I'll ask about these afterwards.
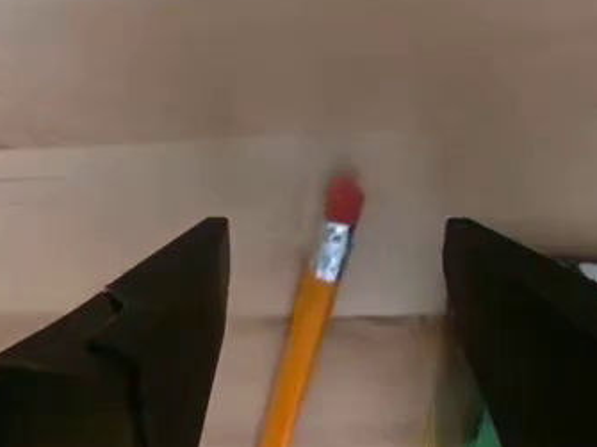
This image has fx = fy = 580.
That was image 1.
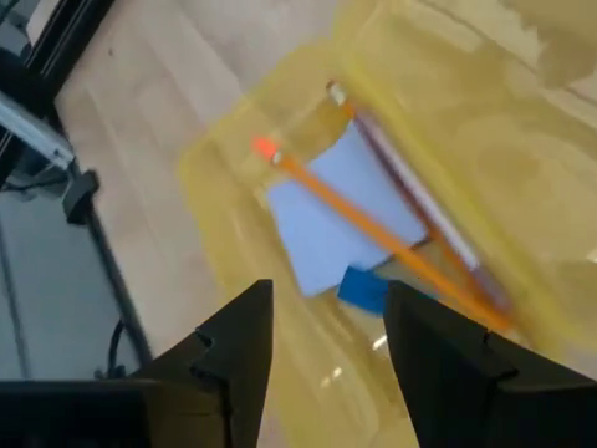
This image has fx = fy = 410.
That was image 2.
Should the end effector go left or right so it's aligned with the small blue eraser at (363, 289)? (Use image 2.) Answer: Right.
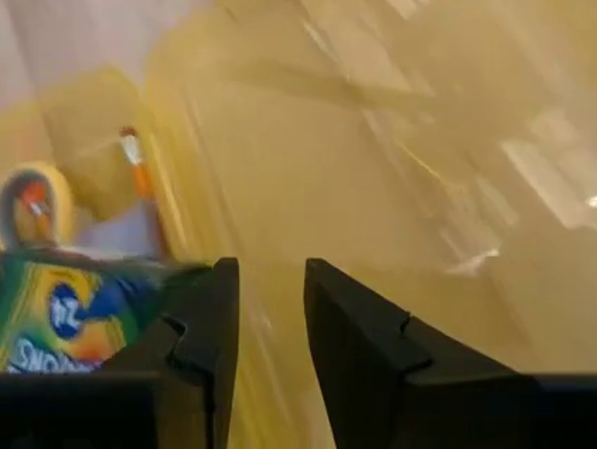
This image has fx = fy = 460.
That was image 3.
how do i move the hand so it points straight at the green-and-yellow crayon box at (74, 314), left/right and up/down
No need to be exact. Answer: Left by 6 cm / down by 3 cm.
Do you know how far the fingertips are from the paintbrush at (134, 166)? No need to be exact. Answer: 12 cm.
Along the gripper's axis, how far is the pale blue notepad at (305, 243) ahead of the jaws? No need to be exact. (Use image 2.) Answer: 14 cm.
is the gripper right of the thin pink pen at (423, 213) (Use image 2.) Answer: No.
